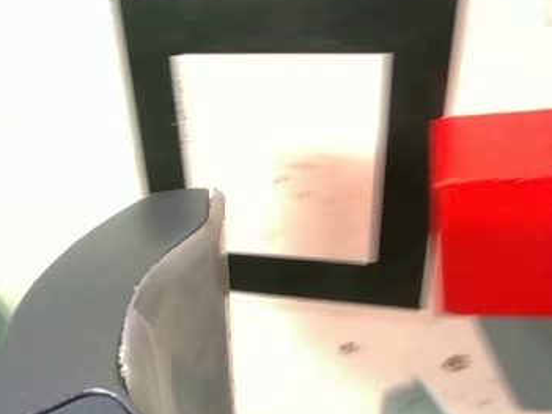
Let me know the depth of the scale.
Answer:
The camera can't see the scale from here.
